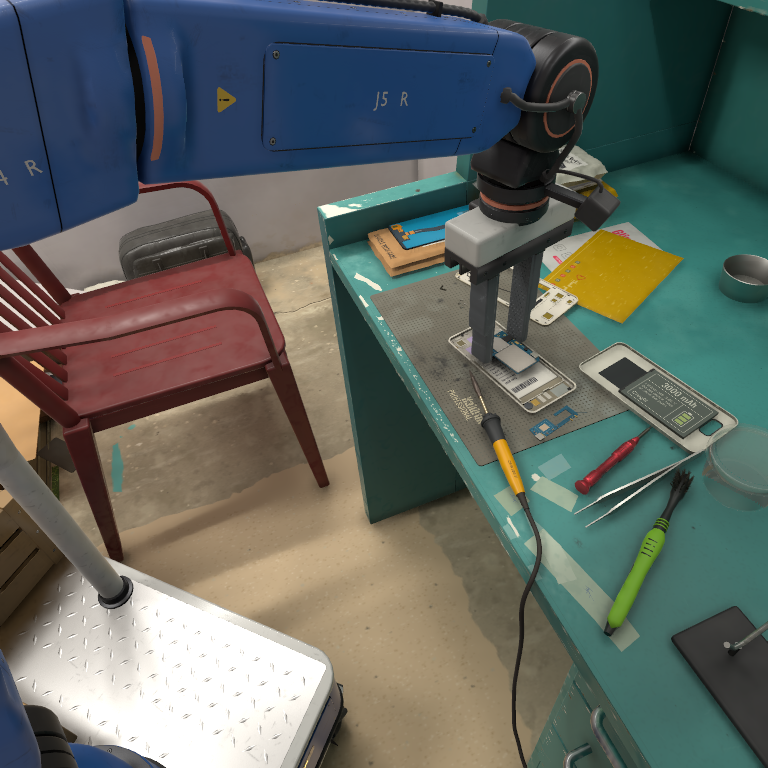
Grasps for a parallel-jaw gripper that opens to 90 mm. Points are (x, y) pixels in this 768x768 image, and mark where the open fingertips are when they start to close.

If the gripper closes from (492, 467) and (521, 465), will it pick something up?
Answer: Yes

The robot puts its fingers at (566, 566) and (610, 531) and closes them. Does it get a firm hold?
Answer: No

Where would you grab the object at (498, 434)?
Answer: [[487, 466], [523, 460]]

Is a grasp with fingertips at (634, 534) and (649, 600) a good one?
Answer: No

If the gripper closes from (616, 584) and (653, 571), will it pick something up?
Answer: No

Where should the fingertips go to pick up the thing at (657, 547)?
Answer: [[628, 538], [671, 560]]

